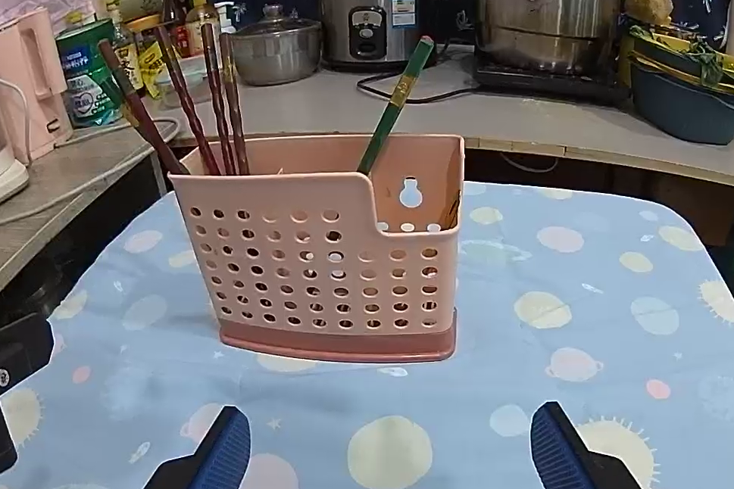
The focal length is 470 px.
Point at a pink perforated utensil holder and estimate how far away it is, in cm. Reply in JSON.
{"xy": [318, 259], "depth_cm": 29.0}
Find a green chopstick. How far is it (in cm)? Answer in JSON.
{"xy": [423, 50], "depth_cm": 21.5}
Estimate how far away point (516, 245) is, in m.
0.45
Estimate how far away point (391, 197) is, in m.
0.33
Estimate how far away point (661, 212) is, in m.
0.50
